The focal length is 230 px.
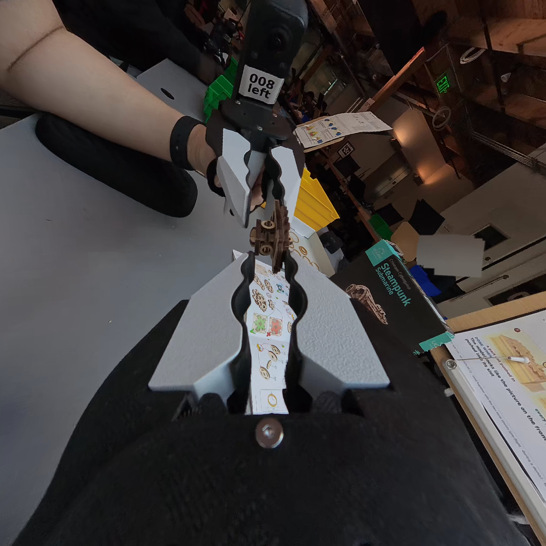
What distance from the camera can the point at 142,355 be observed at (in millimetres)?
72

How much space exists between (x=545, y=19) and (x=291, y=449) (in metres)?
5.30

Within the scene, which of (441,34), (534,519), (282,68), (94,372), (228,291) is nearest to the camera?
(228,291)

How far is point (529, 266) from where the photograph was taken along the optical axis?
3.47 meters

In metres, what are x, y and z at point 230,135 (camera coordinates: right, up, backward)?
(-0.038, 0.123, -0.205)

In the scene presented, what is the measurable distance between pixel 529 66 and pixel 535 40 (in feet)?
2.76

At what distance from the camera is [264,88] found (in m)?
0.23

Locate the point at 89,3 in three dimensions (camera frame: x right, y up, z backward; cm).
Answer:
(-57.7, 84.4, -71.9)

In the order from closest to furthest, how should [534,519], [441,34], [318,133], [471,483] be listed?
[471,483]
[534,519]
[318,133]
[441,34]

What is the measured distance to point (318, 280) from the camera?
10.5cm

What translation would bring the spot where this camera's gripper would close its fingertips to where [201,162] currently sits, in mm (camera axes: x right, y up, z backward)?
(-84, 119, -122)

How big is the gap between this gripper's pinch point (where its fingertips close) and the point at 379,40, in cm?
577.9

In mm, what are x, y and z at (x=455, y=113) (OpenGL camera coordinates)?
(3779, 3292, -4731)

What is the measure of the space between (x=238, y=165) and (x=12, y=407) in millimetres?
216

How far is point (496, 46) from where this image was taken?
10.237 ft

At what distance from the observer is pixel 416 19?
3.77 meters

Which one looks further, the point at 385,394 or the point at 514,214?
the point at 514,214

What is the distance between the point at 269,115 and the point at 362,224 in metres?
2.41

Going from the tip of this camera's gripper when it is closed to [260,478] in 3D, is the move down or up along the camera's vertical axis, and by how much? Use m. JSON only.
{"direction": "down", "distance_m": 0.052}

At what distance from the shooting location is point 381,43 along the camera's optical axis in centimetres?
395.9

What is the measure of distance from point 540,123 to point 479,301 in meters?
2.86

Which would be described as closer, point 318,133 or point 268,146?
point 268,146

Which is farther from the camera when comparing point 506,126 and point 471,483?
point 506,126

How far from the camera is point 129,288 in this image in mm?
227

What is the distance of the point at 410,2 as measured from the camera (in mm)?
3605

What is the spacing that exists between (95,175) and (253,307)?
24.9 cm

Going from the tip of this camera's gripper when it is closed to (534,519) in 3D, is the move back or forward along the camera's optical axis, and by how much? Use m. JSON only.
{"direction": "forward", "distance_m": 0.097}
